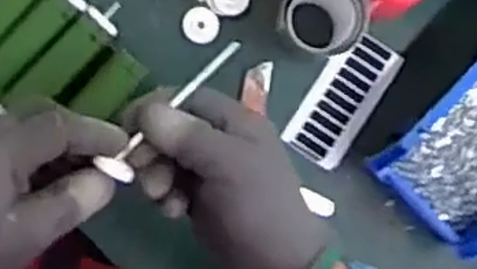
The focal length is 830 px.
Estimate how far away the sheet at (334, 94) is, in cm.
64.7
